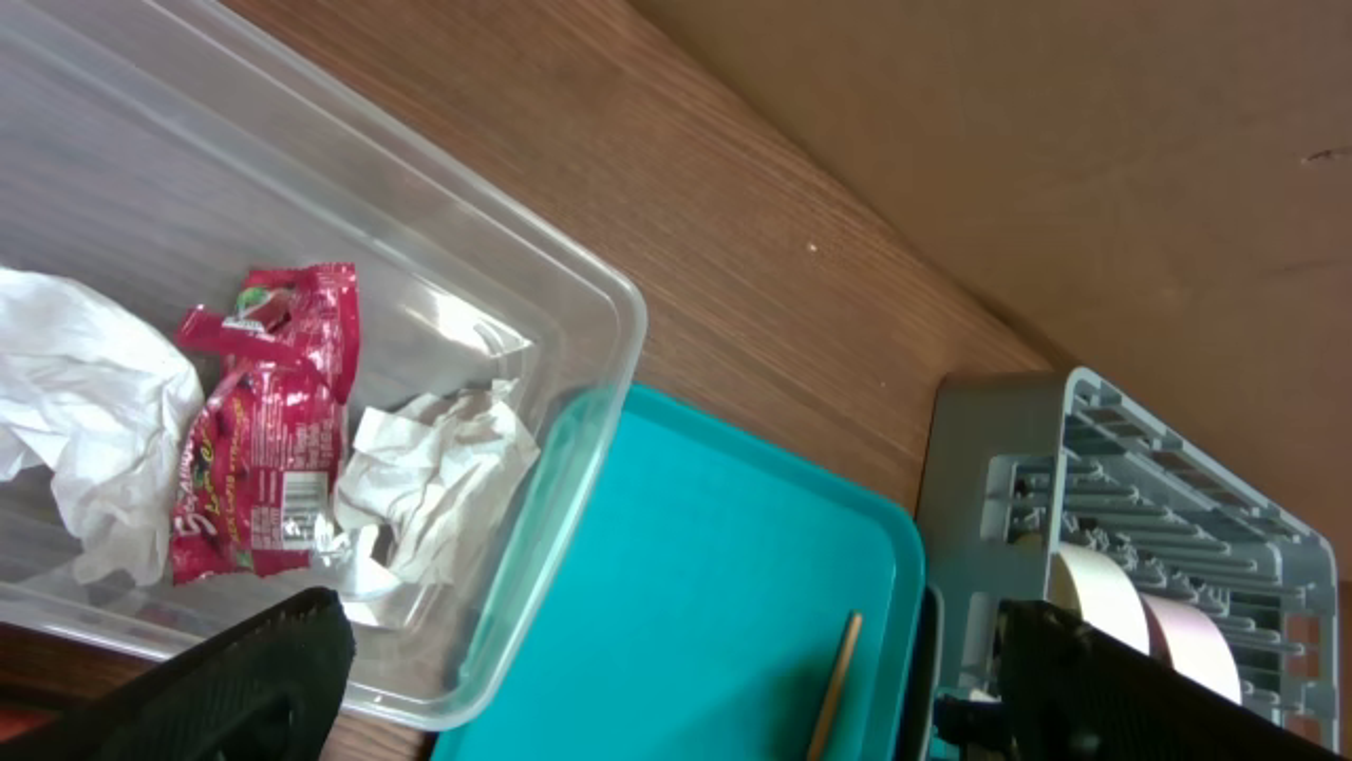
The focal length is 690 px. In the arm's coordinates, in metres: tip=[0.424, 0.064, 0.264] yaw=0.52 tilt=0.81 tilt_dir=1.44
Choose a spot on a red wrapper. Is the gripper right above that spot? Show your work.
Red wrapper: at (265, 447)
Spot straight below the gripper: (375, 530)
Offset right in the image ≈ -0.045 m
Offset up in the image ≈ 0.035 m
Image right, in the arm's axes = (cos(yaw), sin(yaw)) = (cos(0.52), sin(0.52)) = (0.868, 0.497)
Image up, in the arm's axes = (-sin(yaw), cos(yaw)) = (-0.497, 0.868)
Move = offset right · image right + offset up · image up = -0.045 · (0.868, 0.497) + 0.035 · (-0.497, 0.868) = (-0.056, 0.008) m
New position = tip + move = (0.424, 0.064) + (-0.056, 0.008) = (0.368, 0.072) m
Length of the move = √((-0.056)² + 0.008²) = 0.057 m
Lined up (within 0.02 m)? 0.057 ≥ 0.02, so no
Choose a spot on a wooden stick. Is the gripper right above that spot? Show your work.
Wooden stick: at (856, 616)
Spot straight below the gripper: (375, 530)
Offset right in the image ≈ 0.314 m
Offset up in the image ≈ -0.066 m
Image right, in the arm's axes = (cos(yaw), sin(yaw)) = (cos(0.52), sin(0.52)) = (0.868, 0.497)
Image up, in the arm's axes = (-sin(yaw), cos(yaw)) = (-0.497, 0.868)
Move = offset right · image right + offset up · image up = 0.314 · (0.868, 0.497) + (-0.066) · (-0.497, 0.868) = (0.305, 0.099) m
New position = tip + move = (0.424, 0.064) + (0.305, 0.099) = (0.729, 0.163) m
Length of the move = √(0.305² + 0.099²) = 0.321 m
Lined up (within 0.02 m)? 0.321 ≥ 0.02, so no
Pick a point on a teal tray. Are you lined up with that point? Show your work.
Teal tray: at (734, 548)
Spot straight below the gripper: (375, 530)
Offset right in the image ≈ 0.212 m
Offset up in the image ≈ -0.016 m
Image right, in the arm's axes = (cos(yaw), sin(yaw)) = (cos(0.52), sin(0.52)) = (0.868, 0.497)
Image up, in the arm's axes = (-sin(yaw), cos(yaw)) = (-0.497, 0.868)
Move = offset right · image right + offset up · image up = 0.212 · (0.868, 0.497) + (-0.016) · (-0.497, 0.868) = (0.192, 0.091) m
New position = tip + move = (0.424, 0.064) + (0.192, 0.091) = (0.616, 0.155) m
Length of the move = √(0.192² + 0.091²) = 0.212 m
Lined up (within 0.02 m)? 0.212 ≥ 0.02, so no
